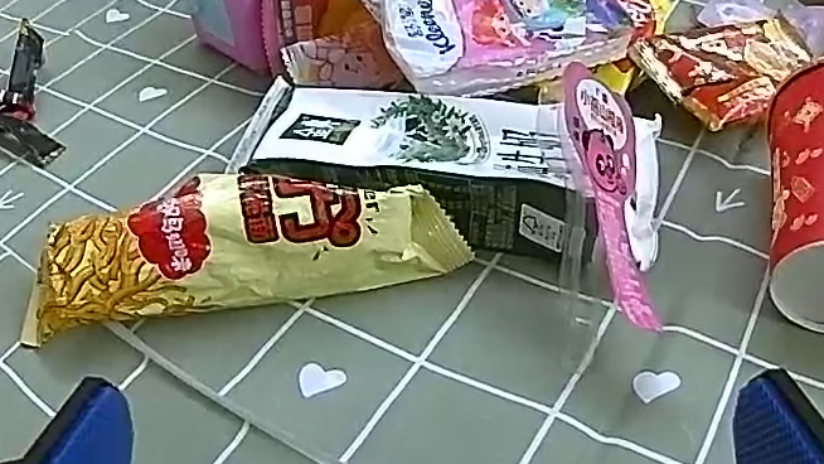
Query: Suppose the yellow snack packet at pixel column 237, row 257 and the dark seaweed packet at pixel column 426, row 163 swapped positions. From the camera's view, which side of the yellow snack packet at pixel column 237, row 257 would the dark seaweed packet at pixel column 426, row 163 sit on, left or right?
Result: left
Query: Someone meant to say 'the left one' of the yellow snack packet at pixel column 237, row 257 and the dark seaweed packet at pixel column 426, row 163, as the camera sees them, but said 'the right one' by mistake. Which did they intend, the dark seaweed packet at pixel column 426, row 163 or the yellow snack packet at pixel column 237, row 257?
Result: the yellow snack packet
